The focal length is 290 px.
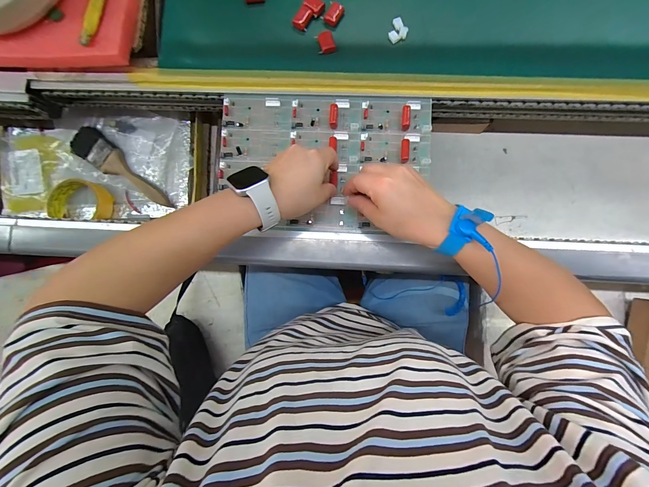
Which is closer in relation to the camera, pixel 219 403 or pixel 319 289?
pixel 219 403

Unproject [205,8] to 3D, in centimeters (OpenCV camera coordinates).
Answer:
(-16.8, -33.1, 40.8)

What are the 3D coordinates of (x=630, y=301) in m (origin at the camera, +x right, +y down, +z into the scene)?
(0.603, 0.115, 0.573)

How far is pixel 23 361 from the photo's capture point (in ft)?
0.681

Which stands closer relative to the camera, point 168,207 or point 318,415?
point 318,415

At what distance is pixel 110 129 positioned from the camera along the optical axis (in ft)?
1.626

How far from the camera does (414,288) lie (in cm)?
52.9

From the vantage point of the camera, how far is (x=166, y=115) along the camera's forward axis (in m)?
0.486

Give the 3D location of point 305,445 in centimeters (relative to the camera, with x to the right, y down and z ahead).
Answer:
(-1.3, 13.9, 20.0)

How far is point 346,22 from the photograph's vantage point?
399 mm

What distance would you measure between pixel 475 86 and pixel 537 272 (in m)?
0.251

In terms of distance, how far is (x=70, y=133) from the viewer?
503mm

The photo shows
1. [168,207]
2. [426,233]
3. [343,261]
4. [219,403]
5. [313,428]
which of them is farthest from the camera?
[168,207]

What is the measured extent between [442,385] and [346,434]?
0.311ft

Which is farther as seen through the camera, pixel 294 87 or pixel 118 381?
pixel 294 87

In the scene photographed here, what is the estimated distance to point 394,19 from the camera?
39.3 cm

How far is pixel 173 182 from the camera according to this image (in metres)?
0.487

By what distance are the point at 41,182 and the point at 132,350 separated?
18.29 inches

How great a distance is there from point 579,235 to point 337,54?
473 mm

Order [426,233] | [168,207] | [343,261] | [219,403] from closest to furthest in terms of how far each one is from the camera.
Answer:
[219,403], [426,233], [343,261], [168,207]

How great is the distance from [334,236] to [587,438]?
0.945 ft

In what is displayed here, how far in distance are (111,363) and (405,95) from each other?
436 mm

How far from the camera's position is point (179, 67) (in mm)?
395
